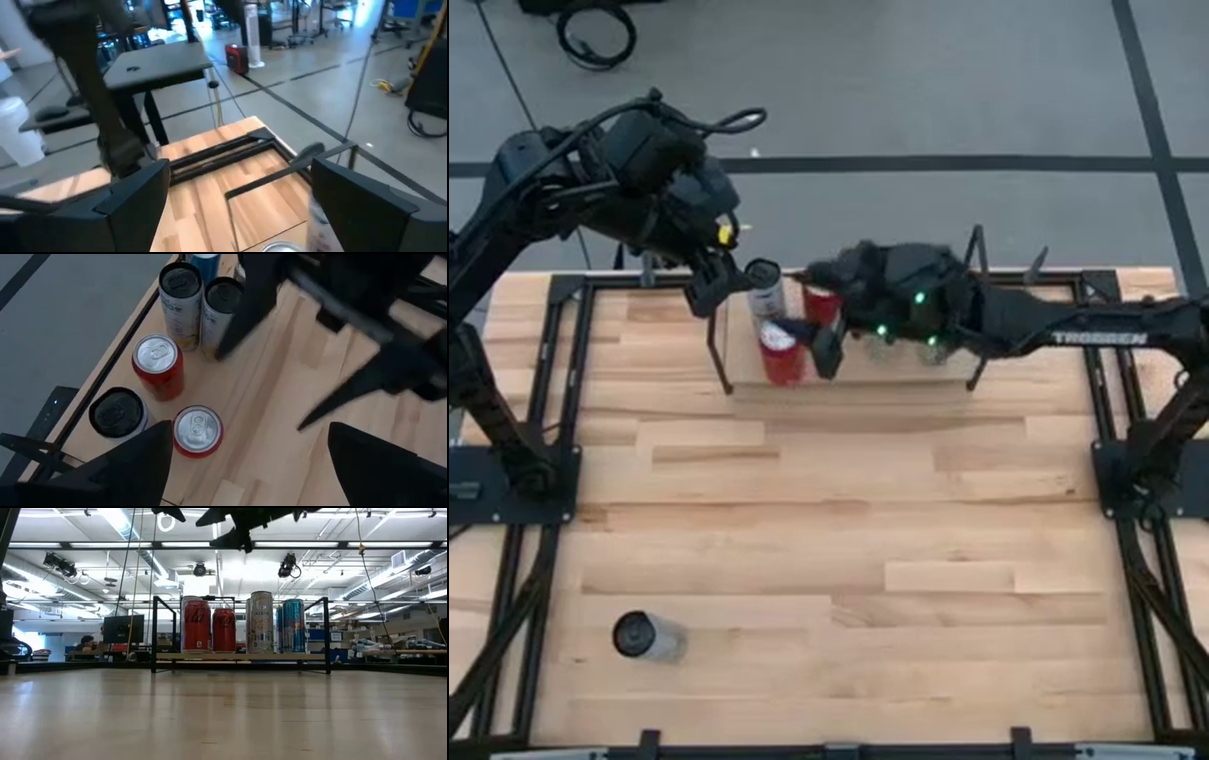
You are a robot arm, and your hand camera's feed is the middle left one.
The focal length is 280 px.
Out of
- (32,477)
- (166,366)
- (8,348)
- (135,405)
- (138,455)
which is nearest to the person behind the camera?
(138,455)

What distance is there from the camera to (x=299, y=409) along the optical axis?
522 millimetres

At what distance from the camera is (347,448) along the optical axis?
0.092m

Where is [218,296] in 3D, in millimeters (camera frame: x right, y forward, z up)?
(-6, 351, 105)

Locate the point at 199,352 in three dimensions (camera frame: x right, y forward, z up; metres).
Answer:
(-0.042, 0.491, 0.049)

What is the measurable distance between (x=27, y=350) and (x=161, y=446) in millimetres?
1584

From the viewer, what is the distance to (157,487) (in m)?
0.084

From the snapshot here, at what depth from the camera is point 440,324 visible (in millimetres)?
624

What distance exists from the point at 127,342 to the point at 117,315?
1069mm

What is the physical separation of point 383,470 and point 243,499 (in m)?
0.421

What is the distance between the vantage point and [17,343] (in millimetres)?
1366

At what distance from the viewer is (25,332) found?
1.390 metres

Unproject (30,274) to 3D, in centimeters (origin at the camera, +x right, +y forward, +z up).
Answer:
(-102.4, 149.8, 55.7)

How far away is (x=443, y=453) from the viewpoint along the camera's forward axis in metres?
0.519

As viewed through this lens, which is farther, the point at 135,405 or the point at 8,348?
the point at 8,348

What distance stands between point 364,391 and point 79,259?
178.4cm

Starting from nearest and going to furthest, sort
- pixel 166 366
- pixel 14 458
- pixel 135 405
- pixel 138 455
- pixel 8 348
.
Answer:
pixel 138 455, pixel 135 405, pixel 166 366, pixel 14 458, pixel 8 348

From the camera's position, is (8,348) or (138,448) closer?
(138,448)

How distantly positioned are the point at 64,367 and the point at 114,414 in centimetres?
125.2

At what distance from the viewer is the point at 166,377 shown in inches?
13.96

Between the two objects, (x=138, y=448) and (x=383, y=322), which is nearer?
(x=138, y=448)

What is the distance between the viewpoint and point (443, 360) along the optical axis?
0.480 feet

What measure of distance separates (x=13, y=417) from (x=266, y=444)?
127.2 centimetres
